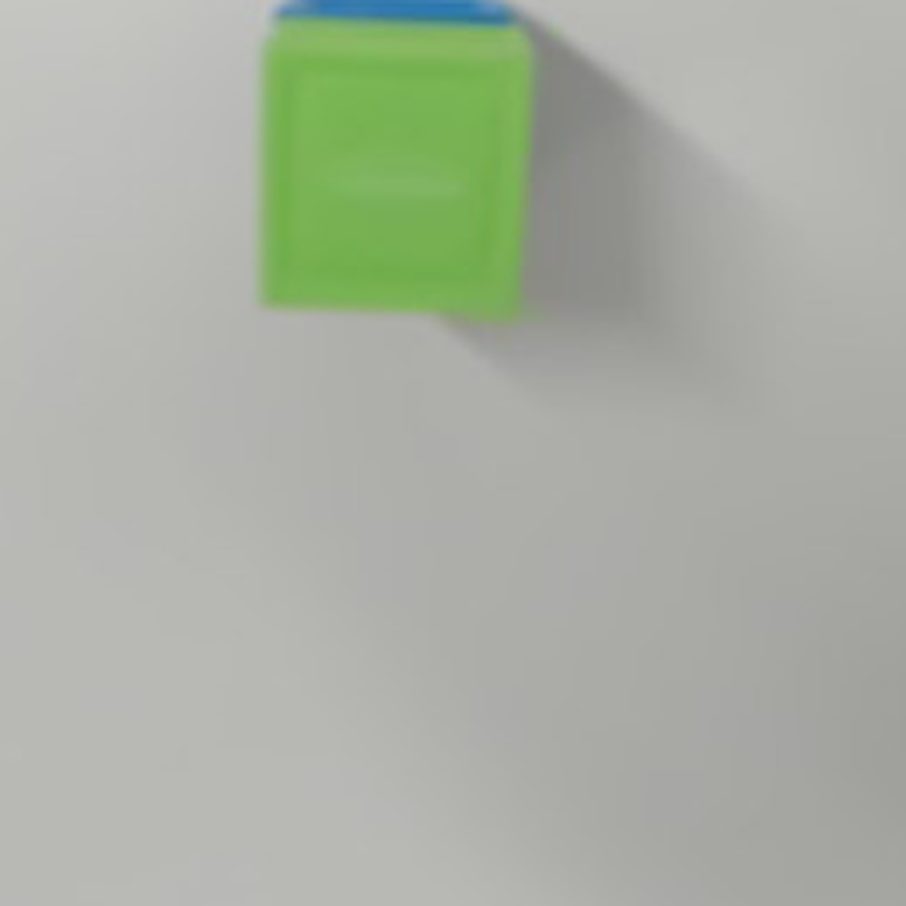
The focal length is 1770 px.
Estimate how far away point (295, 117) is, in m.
0.354
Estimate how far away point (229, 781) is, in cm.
50.7
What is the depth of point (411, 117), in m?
0.355
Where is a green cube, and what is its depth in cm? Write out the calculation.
Pixel: (393, 96)
Opposite edges: (262, 148), (524, 161)
Span in the image = sqrt((524 - 262)^2 + (161 - 148)^2) = 262 px
Actual span ≈ 5.3 cm
Depth = focal length * actual span / span in the image = 1770 * 5.3 / 262 = 35.8 cm
